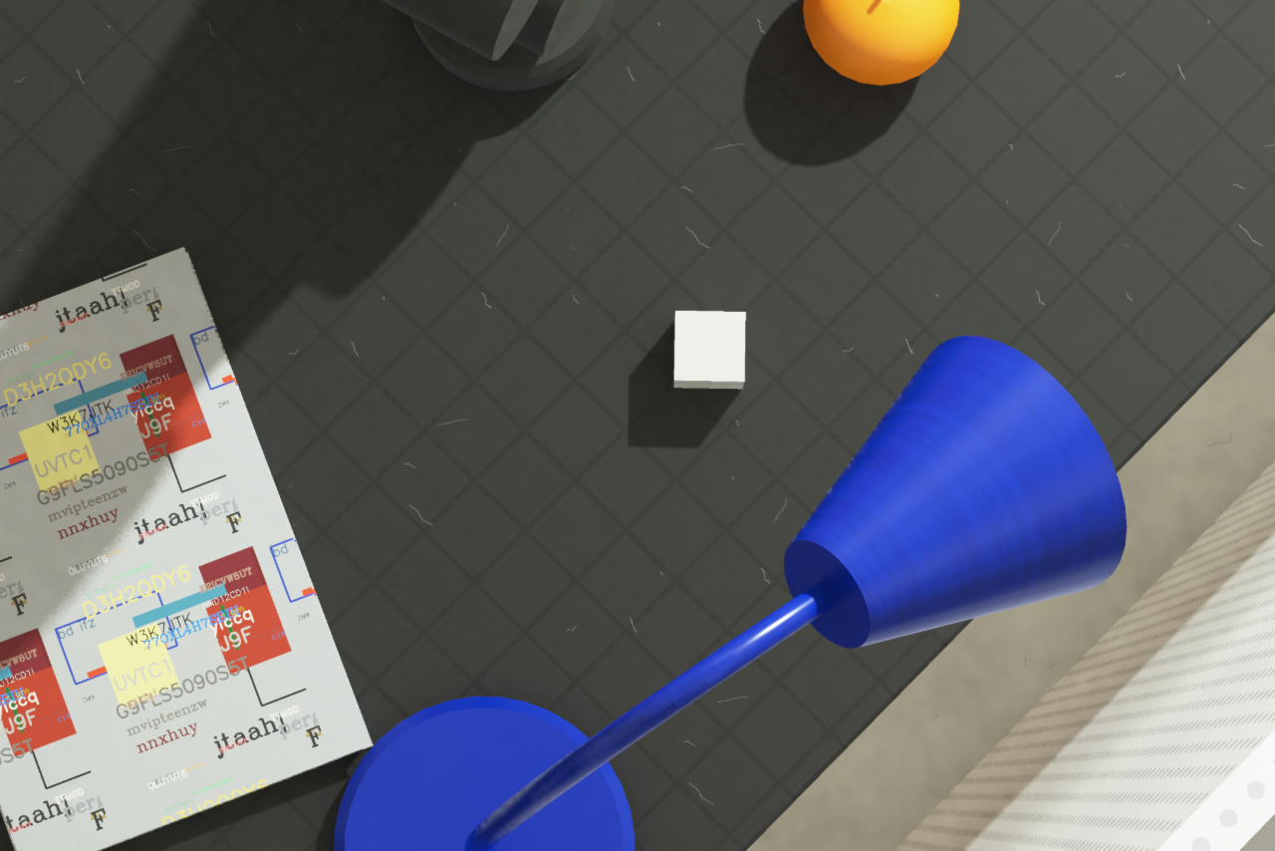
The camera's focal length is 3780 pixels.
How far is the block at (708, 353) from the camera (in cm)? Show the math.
True size ≈ 3.3 cm
Opposite edges: (708, 388), (710, 312)
Apparent size = √((710 - 708)² + (388 - 312)²) = 76 px
Distance = focal length × true size / apparent size = 3780 × 3.3 / 76 = 164.1 cm
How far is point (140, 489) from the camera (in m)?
1.654
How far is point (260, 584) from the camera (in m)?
1.650
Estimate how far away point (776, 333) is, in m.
1.676
